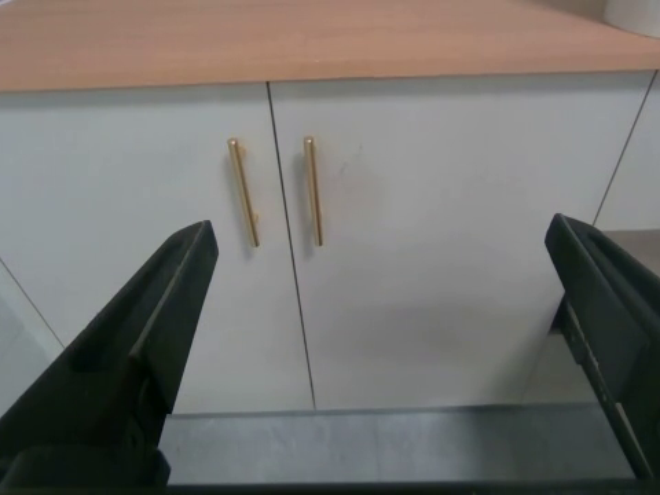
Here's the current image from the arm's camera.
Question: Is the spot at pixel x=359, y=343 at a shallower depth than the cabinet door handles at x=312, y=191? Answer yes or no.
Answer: no

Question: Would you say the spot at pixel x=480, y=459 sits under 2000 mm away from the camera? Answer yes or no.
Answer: yes

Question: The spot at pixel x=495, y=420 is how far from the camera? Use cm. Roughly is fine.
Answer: roughly 97 cm

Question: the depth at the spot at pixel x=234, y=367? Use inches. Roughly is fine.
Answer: roughly 31 in

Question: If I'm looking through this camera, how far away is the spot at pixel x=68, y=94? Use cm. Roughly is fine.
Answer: roughly 46 cm

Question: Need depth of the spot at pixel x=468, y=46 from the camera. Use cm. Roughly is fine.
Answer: roughly 46 cm

